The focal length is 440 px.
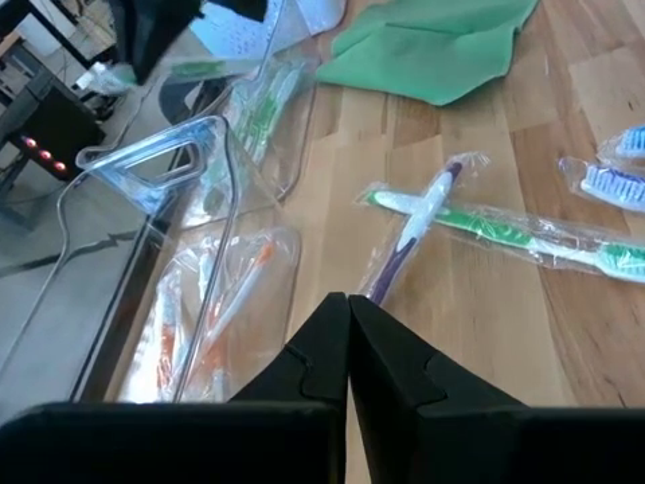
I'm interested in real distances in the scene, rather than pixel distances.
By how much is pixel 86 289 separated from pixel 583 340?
2.296 meters

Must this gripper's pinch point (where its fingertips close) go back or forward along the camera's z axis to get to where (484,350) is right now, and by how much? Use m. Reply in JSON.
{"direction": "forward", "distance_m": 0.109}

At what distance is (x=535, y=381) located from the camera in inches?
7.86

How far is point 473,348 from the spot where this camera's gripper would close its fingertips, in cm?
13.6

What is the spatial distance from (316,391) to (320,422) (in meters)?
0.027

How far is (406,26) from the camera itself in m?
0.396

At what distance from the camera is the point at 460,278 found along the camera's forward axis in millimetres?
248

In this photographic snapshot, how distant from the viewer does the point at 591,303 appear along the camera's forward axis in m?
0.208

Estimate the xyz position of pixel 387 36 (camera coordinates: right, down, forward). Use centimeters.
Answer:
(5.8, -18.4, 39.3)

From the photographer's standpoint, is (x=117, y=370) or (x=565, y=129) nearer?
(x=565, y=129)

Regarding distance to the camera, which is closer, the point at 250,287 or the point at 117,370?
the point at 250,287

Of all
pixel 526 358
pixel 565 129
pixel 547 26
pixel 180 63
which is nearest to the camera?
pixel 526 358

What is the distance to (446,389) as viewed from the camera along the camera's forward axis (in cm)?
6.2

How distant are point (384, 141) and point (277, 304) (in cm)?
15.6

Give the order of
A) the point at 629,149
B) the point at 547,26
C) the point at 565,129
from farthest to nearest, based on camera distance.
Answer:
the point at 547,26 > the point at 565,129 > the point at 629,149

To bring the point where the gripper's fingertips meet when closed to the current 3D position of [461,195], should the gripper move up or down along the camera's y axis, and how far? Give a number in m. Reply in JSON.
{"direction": "up", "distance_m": 0.050}

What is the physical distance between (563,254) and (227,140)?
196mm

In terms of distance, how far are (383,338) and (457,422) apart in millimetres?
33

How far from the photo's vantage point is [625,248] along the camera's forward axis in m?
0.203

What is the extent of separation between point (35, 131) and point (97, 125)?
1.634 feet

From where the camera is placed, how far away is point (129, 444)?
34 millimetres

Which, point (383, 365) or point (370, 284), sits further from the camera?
point (370, 284)

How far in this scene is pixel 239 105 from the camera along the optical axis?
1.625 feet

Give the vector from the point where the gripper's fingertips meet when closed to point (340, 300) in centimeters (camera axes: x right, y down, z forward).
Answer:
(-0.2, -0.6, -0.8)

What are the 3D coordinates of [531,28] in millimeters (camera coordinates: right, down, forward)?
(163, -167, 344)

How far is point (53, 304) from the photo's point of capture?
2174mm

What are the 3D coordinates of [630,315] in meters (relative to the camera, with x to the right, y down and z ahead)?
(0.138, 0.033, 0.197)
